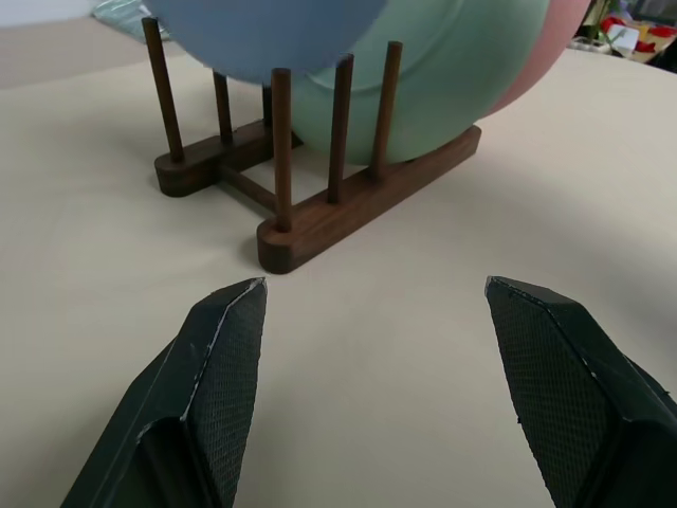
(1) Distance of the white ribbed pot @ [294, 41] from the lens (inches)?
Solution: not in the image
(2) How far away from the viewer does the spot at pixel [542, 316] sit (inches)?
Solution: 3.0
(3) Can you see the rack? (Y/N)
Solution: Y
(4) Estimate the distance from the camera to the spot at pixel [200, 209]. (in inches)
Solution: 10.1
